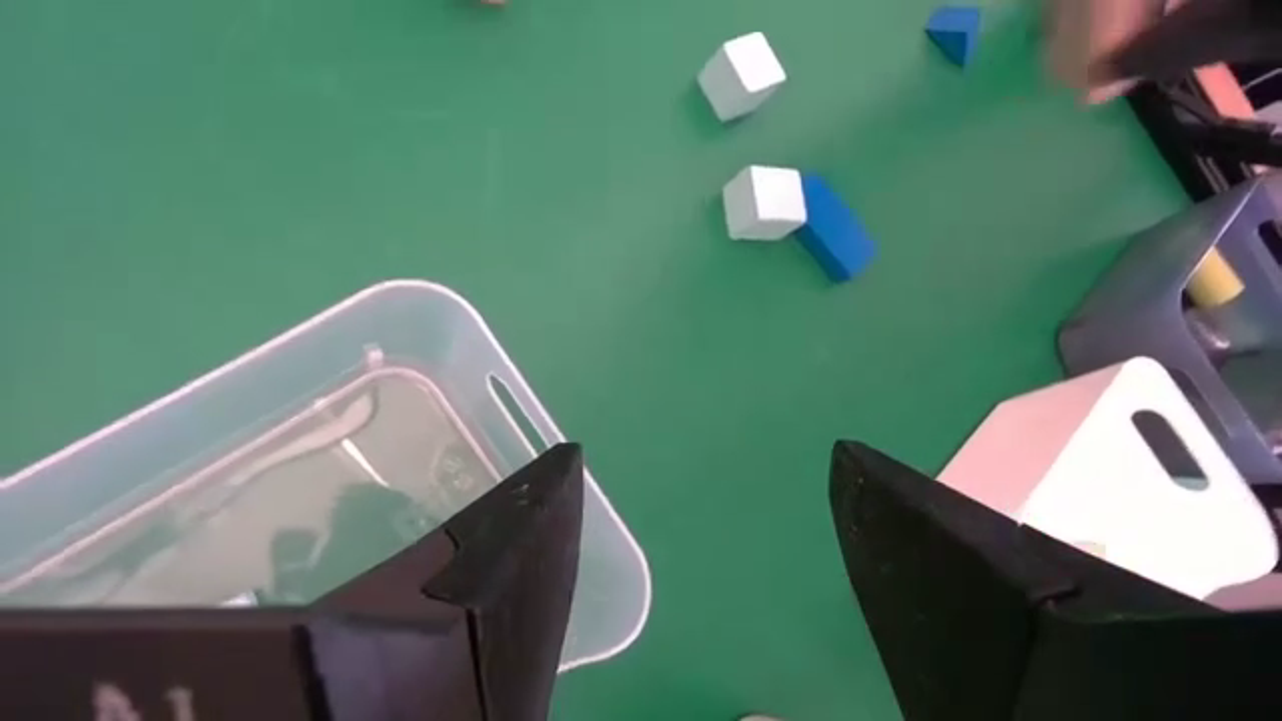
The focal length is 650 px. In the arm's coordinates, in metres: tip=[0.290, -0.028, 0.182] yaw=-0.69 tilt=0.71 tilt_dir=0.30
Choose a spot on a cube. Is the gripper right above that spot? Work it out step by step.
Cube: pixel (742, 77)
Spot straight below the gripper: (487, 502)
Error right in the picture ≈ 0.114 m
Error up in the picture ≈ 0.216 m
Picture right, in the arm's axes = (cos(yaw), sin(yaw)) = (cos(-0.69), sin(-0.69)) = (0.771, -0.637)
Picture up, in the arm's axes = (-sin(yaw), cos(yaw)) = (0.637, 0.771)
Move = error right × picture right + error up × picture up = 0.114 × (0.771, -0.637) + 0.216 × (0.637, 0.771) = (0.225, 0.094) m
Target = tip + move = (0.290, -0.028) + (0.225, 0.094) = (0.515, 0.066) m
Length of the move = √(0.225² + 0.094²) = 0.244 m
Lined up (within 0.02 m)? 0.244 ≥ 0.02, so no
